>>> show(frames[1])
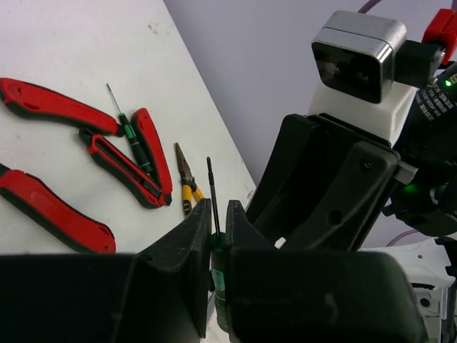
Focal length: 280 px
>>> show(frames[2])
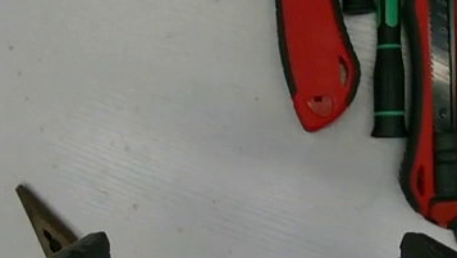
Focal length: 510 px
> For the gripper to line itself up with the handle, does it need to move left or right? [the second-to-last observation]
left
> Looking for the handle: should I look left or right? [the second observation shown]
right
